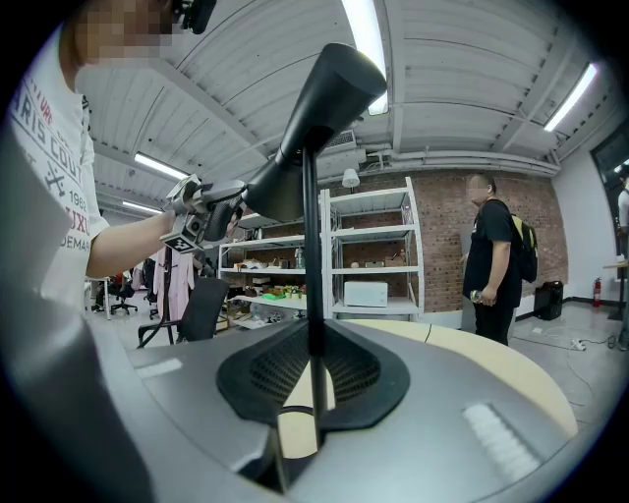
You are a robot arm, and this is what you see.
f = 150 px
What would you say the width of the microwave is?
0.8 feet
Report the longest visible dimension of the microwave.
1.4 feet
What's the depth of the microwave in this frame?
4.6 feet
